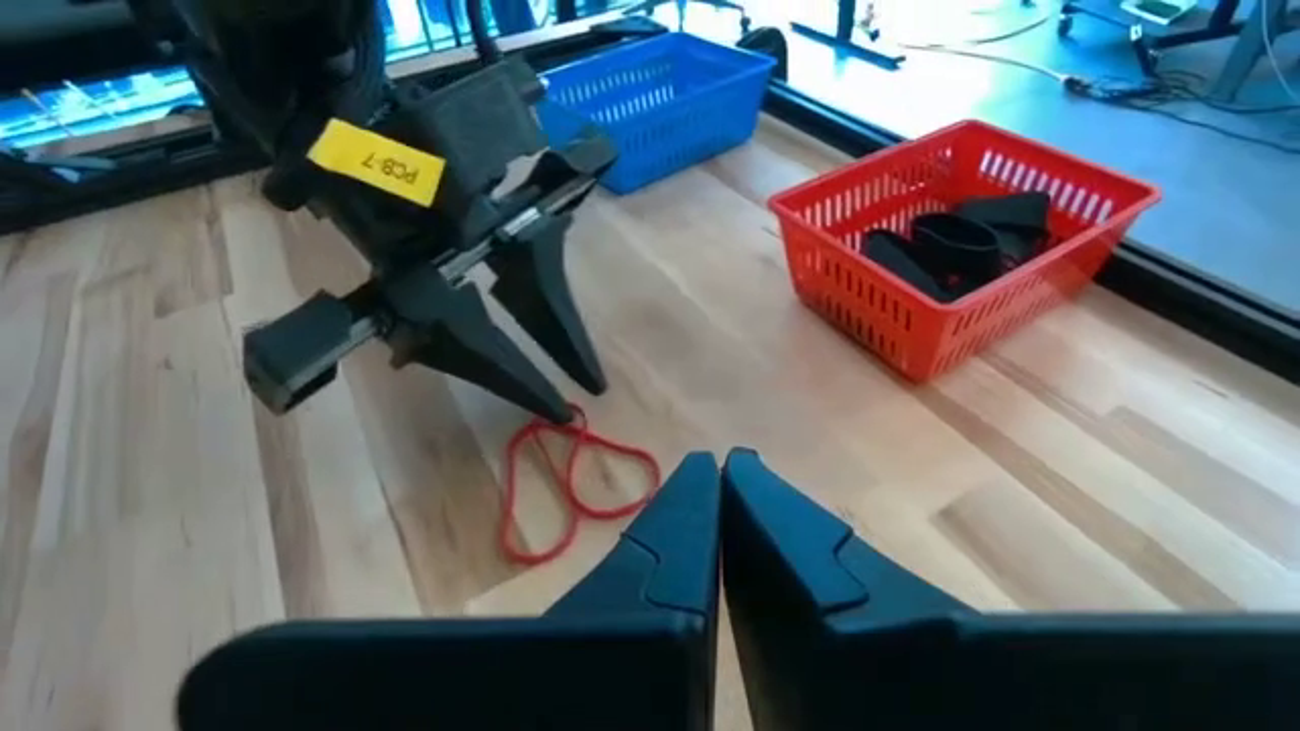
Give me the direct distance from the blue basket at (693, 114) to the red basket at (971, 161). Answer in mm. About 178 millimeters.
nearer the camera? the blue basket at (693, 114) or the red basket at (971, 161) the red basket
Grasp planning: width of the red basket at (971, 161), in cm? My estimate is 16.2 centimeters.
